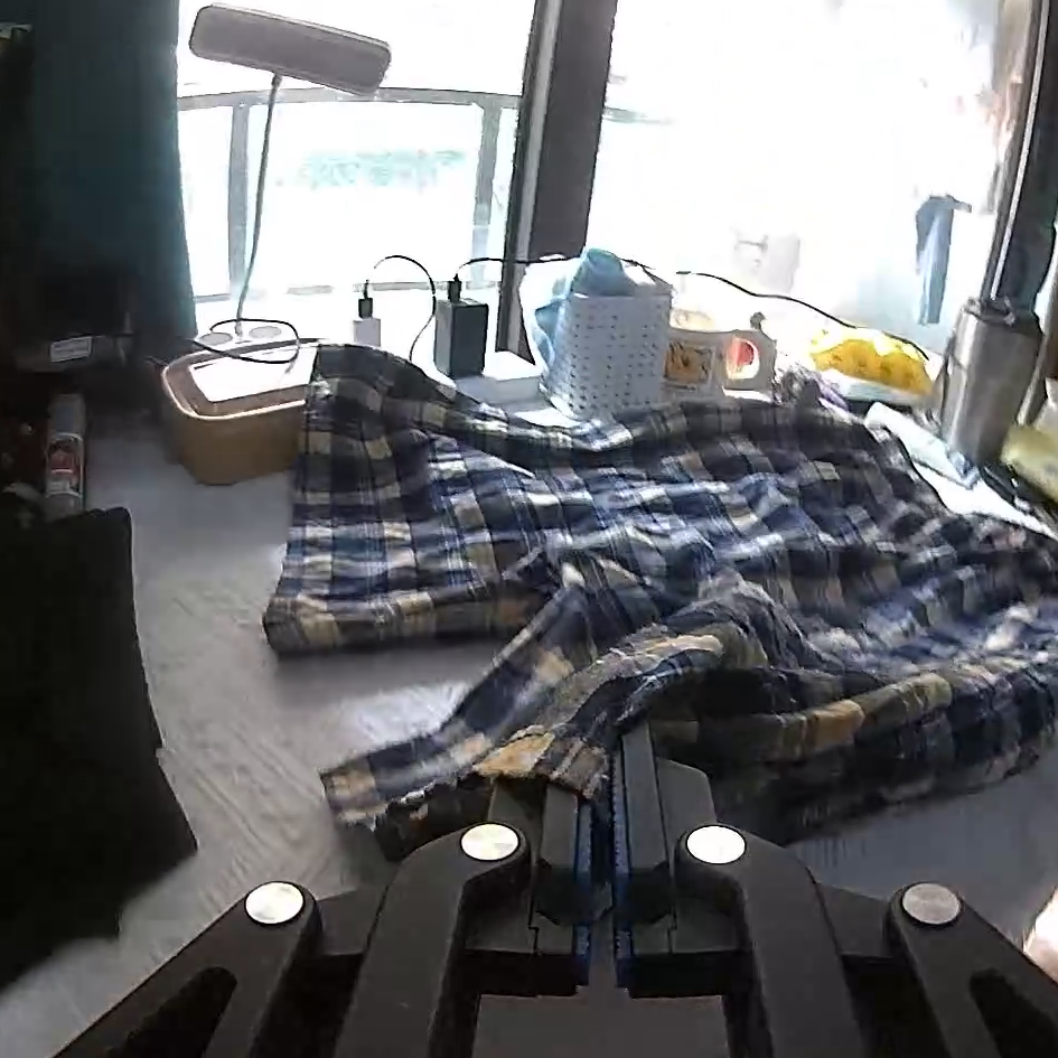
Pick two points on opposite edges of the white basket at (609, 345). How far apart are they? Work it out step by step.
True size: about 10.2 cm
Edge pixels: (551, 344), (664, 354)
Size in pixels = sqrt((664 - 551)^2 + (354 - 344)^2) = 113 px
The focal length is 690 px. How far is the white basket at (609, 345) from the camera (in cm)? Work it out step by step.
Distance = focal length * true size / size in pixels = 690 * 10.2 / 113 = 62.3 cm
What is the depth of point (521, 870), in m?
0.080
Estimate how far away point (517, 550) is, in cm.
39.1
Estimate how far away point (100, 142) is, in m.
0.345
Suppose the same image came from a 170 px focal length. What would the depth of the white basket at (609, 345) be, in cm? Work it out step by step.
Distance = focal length * true size / size in pixels = 170 * 10.2 / 113 = 15.3 cm
